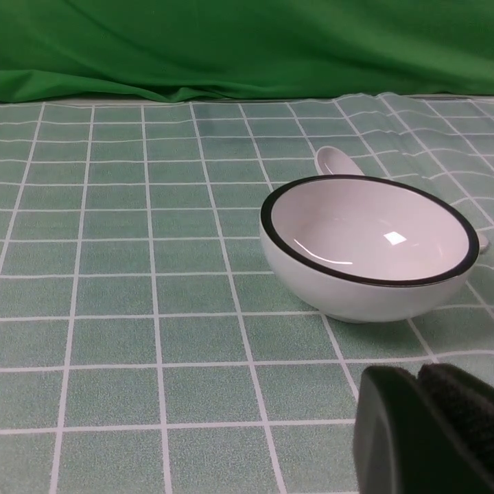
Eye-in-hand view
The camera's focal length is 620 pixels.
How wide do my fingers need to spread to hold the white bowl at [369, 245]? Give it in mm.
111

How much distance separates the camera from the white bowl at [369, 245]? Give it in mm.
365

